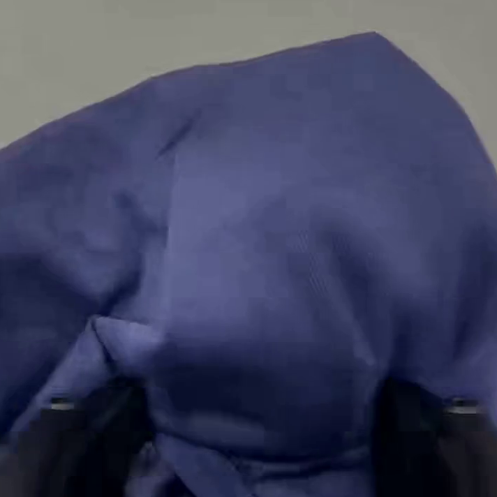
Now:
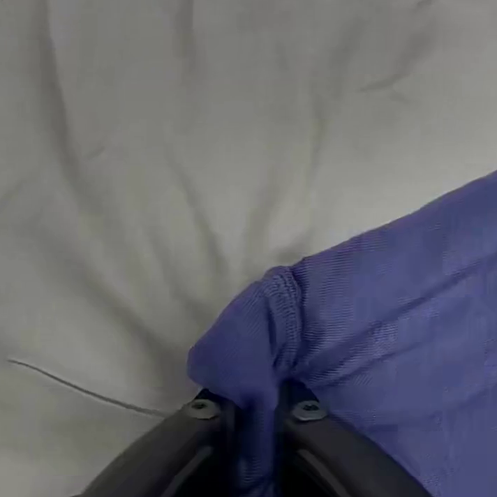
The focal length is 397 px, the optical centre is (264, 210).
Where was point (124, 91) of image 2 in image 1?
out of view
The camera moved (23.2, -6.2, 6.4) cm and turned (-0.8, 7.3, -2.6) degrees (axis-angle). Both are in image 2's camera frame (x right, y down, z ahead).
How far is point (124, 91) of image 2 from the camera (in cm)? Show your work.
Same point in image 1: out of view, so can't triangulate
Estimated depth ≈ 12.8 cm
